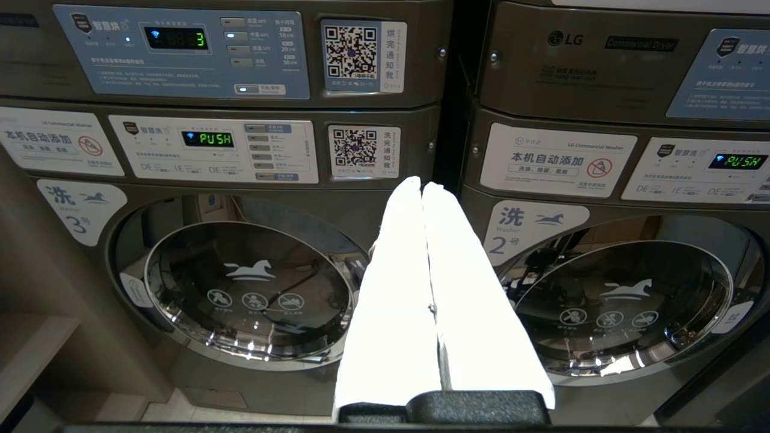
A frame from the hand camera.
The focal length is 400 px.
Along whichever side is longest, how long is the Commercial Dryer label near x=546, y=161 in metres? Answer in JSON. Answer: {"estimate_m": 0.194}
